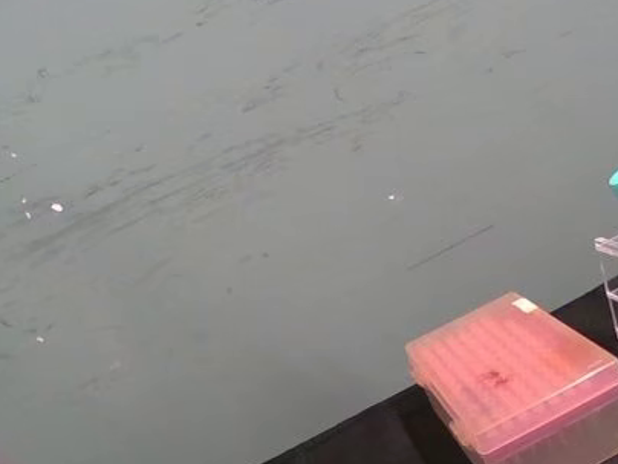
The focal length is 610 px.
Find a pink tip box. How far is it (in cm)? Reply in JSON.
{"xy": [526, 394], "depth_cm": 30.2}
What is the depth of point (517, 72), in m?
0.696
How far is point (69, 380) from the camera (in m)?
0.651
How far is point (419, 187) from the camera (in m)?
0.701
